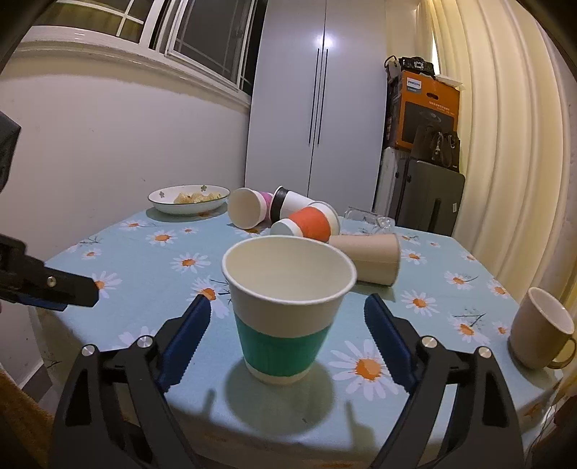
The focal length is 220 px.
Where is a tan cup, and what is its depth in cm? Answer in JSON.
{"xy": [375, 254], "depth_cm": 24.1}
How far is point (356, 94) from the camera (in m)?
1.274
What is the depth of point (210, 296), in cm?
21.9
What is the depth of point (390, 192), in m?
1.305
